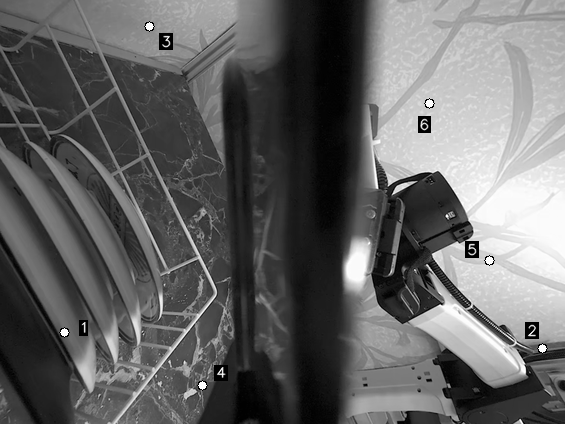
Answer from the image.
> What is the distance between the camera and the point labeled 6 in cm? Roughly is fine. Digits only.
64
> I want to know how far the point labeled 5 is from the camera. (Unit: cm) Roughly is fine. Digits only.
70
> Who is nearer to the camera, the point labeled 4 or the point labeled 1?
point labeled 1
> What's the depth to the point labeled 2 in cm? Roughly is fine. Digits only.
72
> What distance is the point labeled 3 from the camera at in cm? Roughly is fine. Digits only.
52
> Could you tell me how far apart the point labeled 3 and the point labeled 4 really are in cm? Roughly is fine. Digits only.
66
